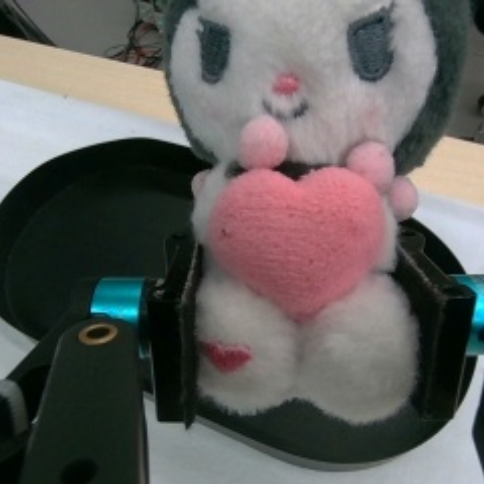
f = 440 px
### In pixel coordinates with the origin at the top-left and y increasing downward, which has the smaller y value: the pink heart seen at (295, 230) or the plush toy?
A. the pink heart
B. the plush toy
B.

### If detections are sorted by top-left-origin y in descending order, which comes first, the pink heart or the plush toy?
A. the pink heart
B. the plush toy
A.

